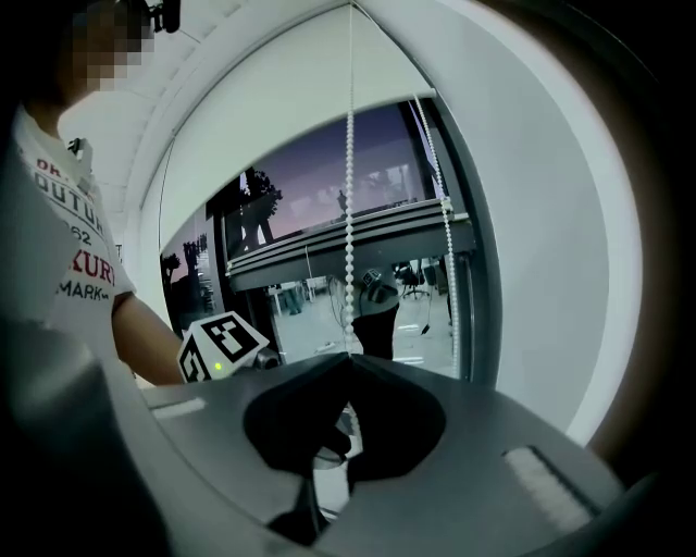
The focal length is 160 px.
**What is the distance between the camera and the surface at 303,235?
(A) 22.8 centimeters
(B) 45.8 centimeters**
B

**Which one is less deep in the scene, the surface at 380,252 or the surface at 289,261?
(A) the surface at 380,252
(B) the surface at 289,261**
A

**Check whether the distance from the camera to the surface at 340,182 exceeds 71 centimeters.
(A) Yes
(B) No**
B

